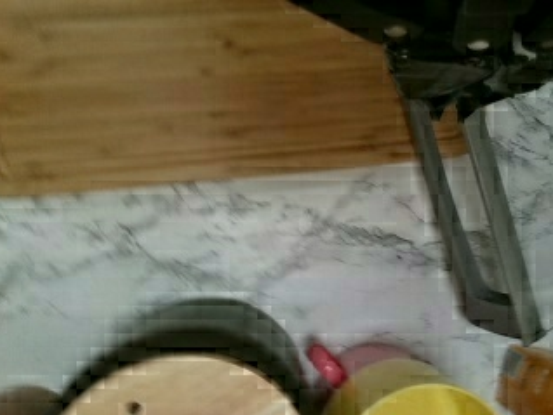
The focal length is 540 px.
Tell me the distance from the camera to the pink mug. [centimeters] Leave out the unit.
40
